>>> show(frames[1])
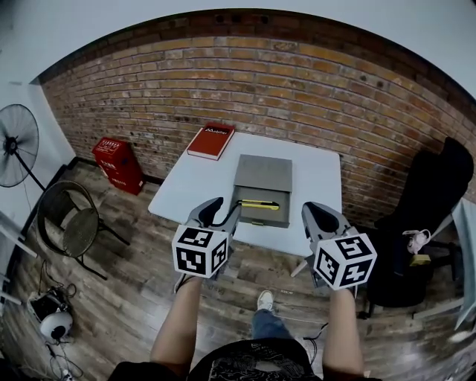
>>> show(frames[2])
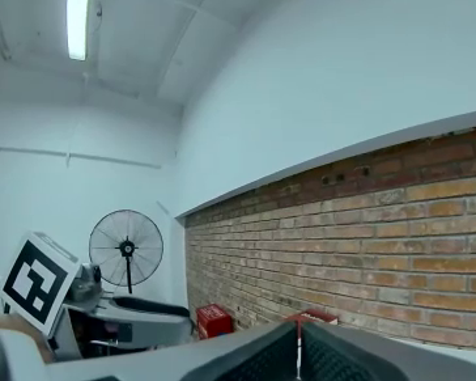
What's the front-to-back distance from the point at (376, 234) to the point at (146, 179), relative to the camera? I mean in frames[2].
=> Approximately 214.8 cm.
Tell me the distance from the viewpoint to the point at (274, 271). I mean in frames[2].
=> Approximately 100.5 cm.
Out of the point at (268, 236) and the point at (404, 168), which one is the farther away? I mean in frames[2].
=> The point at (268, 236).
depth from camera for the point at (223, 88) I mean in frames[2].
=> Approximately 167.2 cm.
